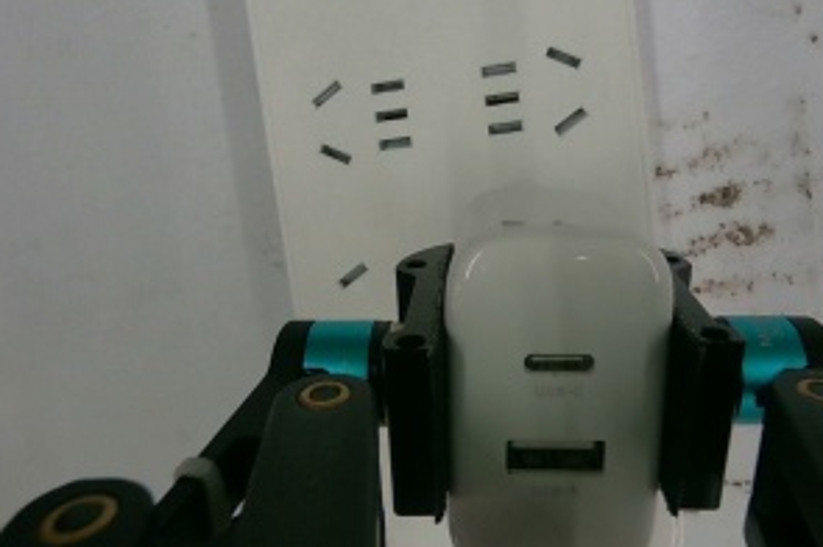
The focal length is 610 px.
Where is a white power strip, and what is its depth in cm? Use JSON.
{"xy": [447, 32], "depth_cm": 13.1}
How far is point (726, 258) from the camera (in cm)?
15.8
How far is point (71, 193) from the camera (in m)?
0.180
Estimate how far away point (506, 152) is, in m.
0.133
